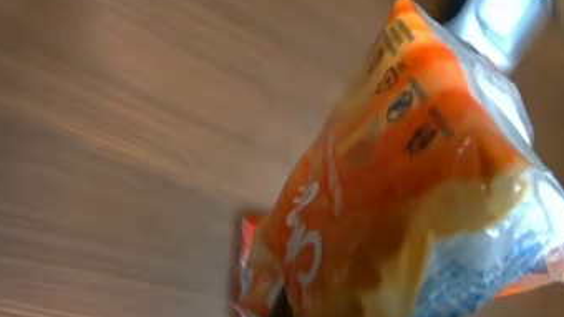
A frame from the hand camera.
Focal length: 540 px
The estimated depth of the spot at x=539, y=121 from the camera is 28 in.
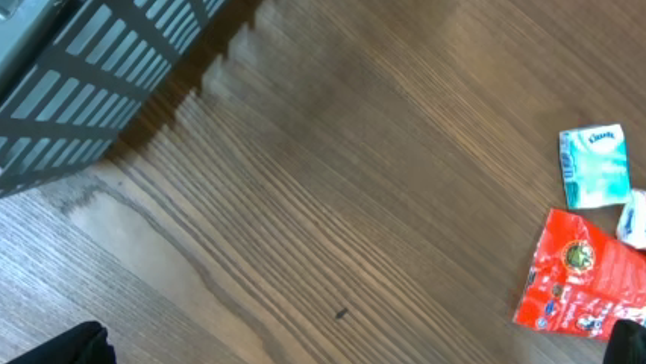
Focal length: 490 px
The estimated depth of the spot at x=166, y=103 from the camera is 17 in.
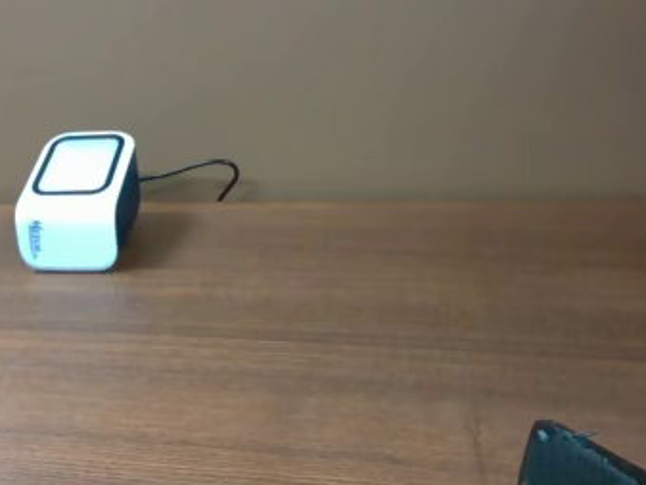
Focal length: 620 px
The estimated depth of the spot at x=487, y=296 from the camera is 19 in.
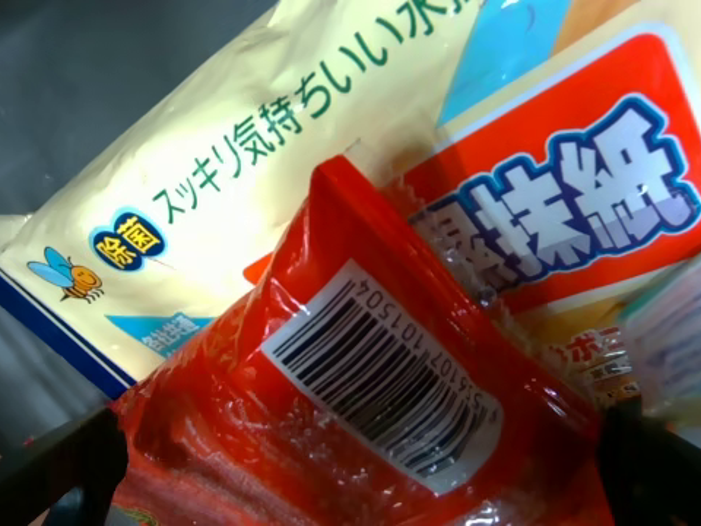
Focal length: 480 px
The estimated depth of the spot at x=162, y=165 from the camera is 4 in.
